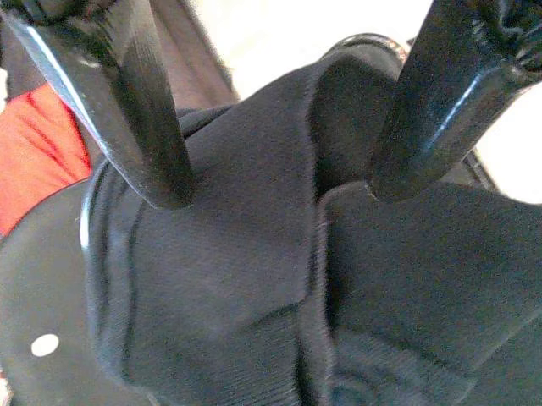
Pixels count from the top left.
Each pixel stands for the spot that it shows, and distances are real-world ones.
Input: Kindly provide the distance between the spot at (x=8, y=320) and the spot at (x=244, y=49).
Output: Close to 750 mm.
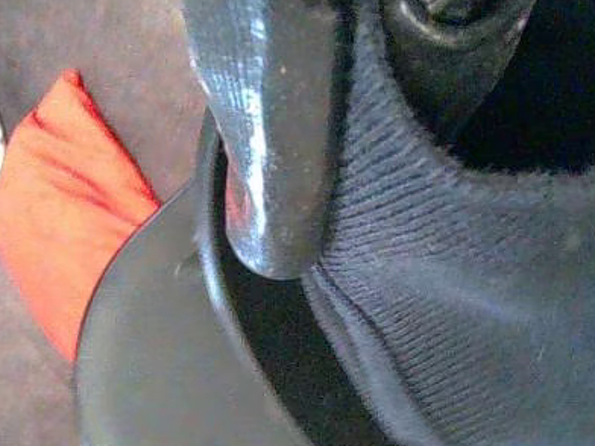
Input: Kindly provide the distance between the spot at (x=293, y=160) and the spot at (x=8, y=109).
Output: Close to 854 mm.
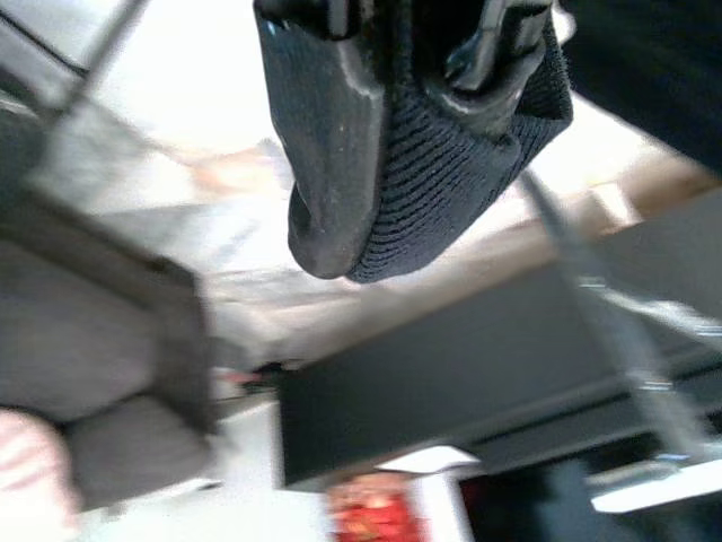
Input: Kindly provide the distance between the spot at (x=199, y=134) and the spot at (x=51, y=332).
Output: Close to 456 mm.
